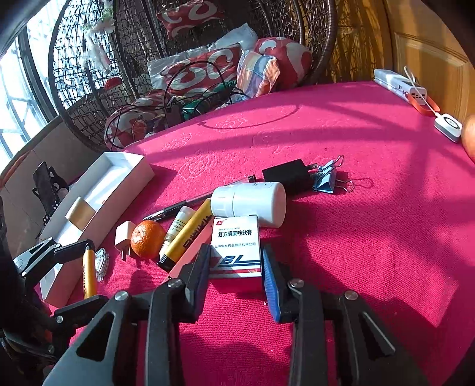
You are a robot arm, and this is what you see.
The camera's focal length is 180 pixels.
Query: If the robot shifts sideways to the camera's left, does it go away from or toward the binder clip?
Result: away from
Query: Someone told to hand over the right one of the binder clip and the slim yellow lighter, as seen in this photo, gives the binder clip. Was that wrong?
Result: no
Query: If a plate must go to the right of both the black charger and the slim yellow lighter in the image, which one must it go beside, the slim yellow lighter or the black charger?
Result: the black charger
